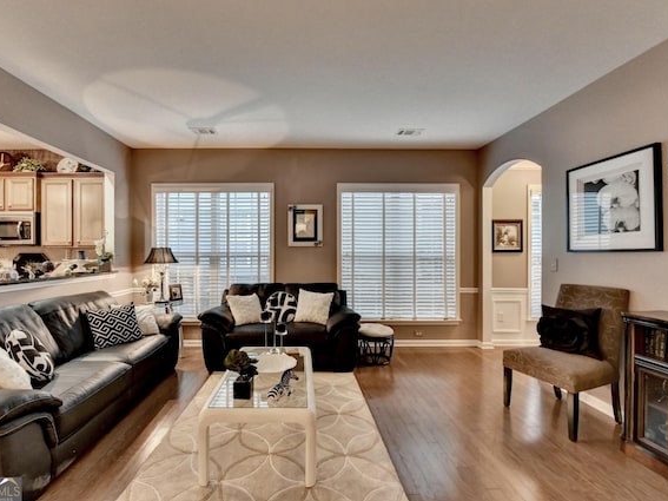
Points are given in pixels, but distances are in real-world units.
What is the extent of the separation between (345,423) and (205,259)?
3356mm

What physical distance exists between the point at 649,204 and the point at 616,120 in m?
0.78

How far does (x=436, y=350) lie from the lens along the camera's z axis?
5256mm

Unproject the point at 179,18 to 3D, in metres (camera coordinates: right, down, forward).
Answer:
(-0.99, -1.49, 2.33)

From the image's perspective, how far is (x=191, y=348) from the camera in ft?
17.1

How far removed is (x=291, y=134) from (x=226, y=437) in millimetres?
3526

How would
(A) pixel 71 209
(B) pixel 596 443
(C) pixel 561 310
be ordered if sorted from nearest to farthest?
(B) pixel 596 443 < (C) pixel 561 310 < (A) pixel 71 209

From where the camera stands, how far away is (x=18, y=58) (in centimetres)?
279

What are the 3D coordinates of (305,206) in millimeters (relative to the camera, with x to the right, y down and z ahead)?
(-417, -636, 5339)

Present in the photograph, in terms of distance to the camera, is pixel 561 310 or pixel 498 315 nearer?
pixel 561 310

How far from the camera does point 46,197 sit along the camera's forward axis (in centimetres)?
488

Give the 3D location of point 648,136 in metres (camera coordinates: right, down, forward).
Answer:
(2.38, -0.87, 2.85)

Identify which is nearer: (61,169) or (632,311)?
(632,311)

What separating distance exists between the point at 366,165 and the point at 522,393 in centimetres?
347

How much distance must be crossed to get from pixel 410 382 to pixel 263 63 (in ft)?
11.1

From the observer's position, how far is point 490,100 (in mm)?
3700

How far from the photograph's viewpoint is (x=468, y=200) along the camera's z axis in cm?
550

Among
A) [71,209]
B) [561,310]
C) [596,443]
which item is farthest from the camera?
[71,209]

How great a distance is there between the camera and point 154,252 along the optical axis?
15.4 ft

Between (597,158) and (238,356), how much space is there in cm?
344

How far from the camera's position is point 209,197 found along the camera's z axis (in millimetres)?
5311

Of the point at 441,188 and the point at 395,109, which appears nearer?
the point at 395,109

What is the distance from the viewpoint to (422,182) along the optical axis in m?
5.44
